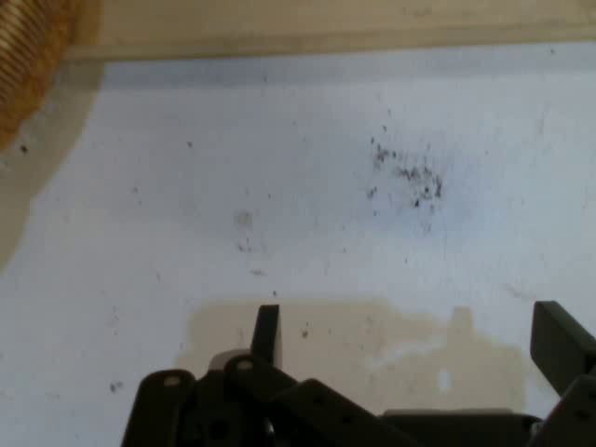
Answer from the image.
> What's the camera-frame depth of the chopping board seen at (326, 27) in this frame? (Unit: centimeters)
Roughly 24.5 centimeters.
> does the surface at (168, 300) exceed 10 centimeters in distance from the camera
yes
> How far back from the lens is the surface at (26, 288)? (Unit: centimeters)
The camera is 25.0 centimeters from the surface at (26, 288).
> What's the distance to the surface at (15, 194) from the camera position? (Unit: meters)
Around 0.254 meters.
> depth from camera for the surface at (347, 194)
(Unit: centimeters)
Roughly 24.0 centimeters from the viewpoint.
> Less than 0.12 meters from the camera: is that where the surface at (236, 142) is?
no
